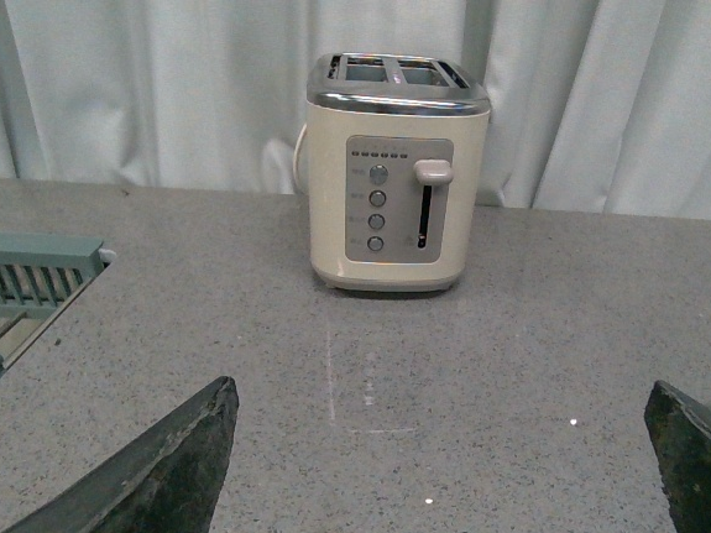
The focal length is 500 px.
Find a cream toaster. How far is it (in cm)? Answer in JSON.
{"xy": [396, 123], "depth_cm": 38.6}
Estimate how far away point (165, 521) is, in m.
0.07
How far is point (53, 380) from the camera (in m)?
0.37
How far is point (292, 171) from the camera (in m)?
0.69
